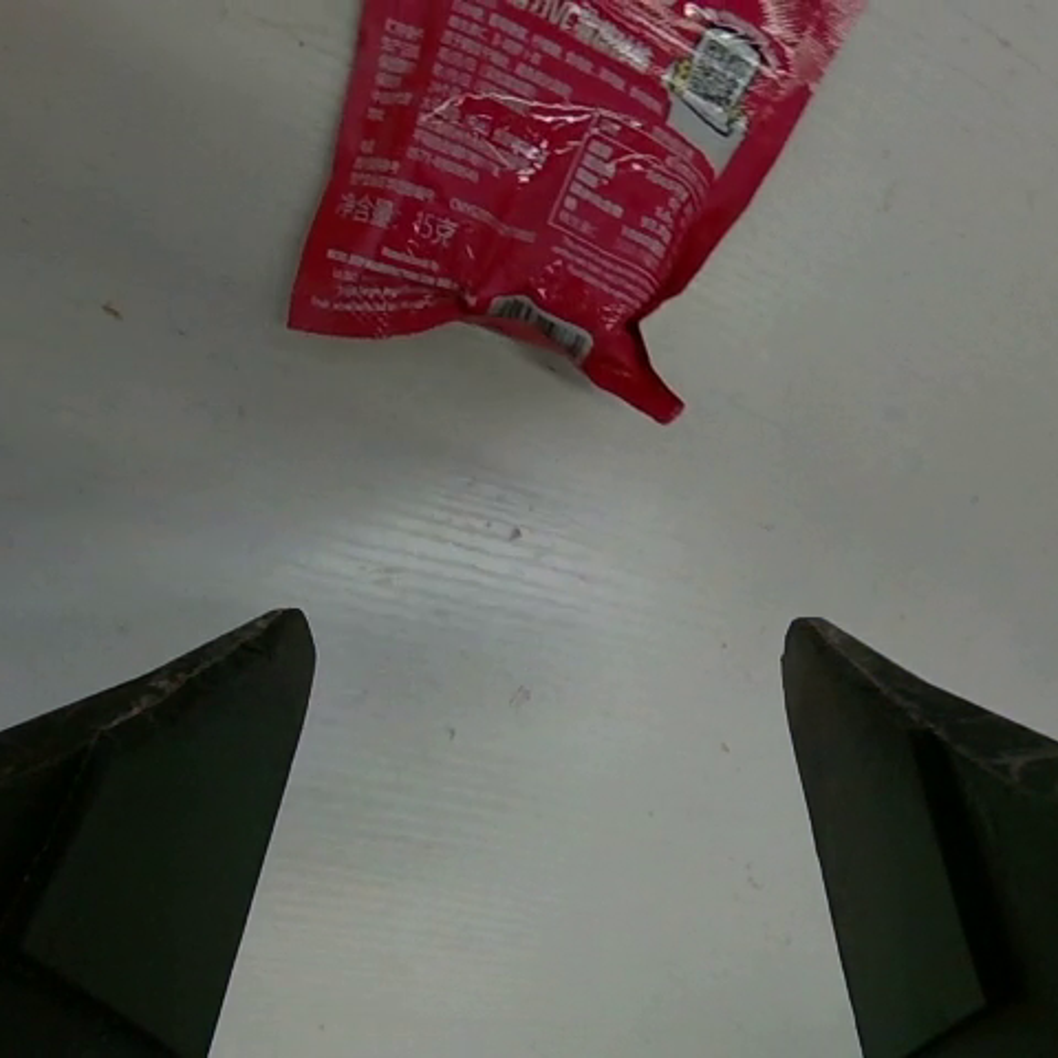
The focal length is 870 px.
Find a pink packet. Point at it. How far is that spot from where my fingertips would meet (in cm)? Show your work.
Where the fingertips would meet: pixel (542, 635), depth: about 14.9 cm
Pink packet: pixel (547, 157), depth: about 16.5 cm
Forward = object depth - fingertip depth = 16.5 - 14.9 = 1.6 cm
Right of the fingertips: about 0.0 cm
Down from the fingertips: about -8.9 cm
Distance = sqrt(forward^2 + right^2 + down^2) = sqrt(1.6^2 + 0.0^2 + (-8.9)^2) = 9.0 cm
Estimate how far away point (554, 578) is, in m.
0.213
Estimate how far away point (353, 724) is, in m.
0.211
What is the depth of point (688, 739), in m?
0.244
